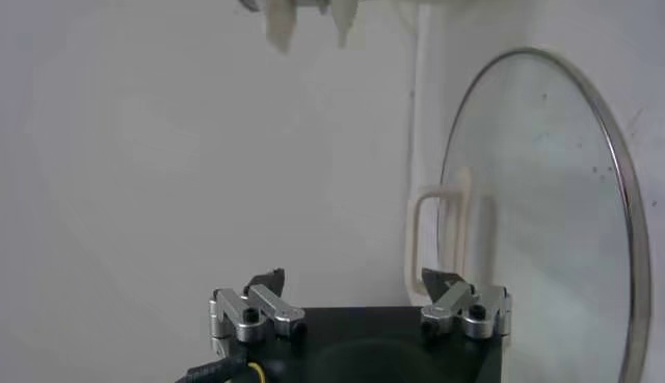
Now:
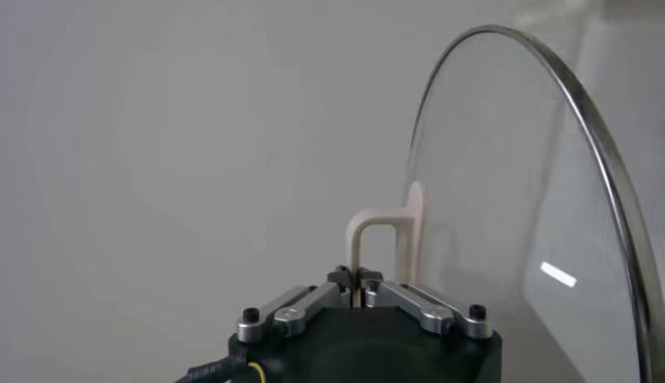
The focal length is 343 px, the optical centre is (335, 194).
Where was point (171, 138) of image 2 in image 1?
[92, 160]
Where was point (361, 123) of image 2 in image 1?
[253, 141]
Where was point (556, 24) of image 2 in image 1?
[399, 56]
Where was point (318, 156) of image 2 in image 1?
[220, 170]
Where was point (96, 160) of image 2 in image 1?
[23, 181]
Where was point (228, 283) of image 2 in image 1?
[146, 290]
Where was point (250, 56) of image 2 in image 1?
[157, 89]
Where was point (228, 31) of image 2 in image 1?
[138, 69]
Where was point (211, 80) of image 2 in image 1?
[125, 109]
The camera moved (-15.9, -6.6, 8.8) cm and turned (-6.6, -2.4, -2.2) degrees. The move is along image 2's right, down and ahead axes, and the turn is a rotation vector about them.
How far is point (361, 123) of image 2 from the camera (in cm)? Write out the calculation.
In image 1: (253, 141)
Lens distortion: small
Corrected for the turn = (253, 141) rotated by (6.6, 2.4, 2.2) degrees = (269, 97)
Parallax in x = 269 - 361 = -92 px
Pixels from centre = 269 - 335 = -66 px
Depth = (focal length * move right - pixels from centre * move ahead) / parallax = (343 * (-15.9) - (-66) * 8.8) / (-92) = (-5453.7 - (-580.8)) / (-92) = -4872.9 / (-92) = 53.0 cm
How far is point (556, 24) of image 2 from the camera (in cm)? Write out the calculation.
In image 1: (399, 56)
Lens distortion: small
Corrected for the turn = (399, 56) rotated by (6.6, 2.4, 2.2) degrees = (424, 9)
Parallax in x = 424 - 556 = -132 px
Pixels from centre = 424 - 335 = 89 px
Depth = (focal length * move right - pixels from centre * move ahead) / parallax = (343 * (-15.9) - 89 * 8.8) / (-132) = (-5453.7 - 783.2) / (-132) = -6236.9 / (-132) = 47.2 cm
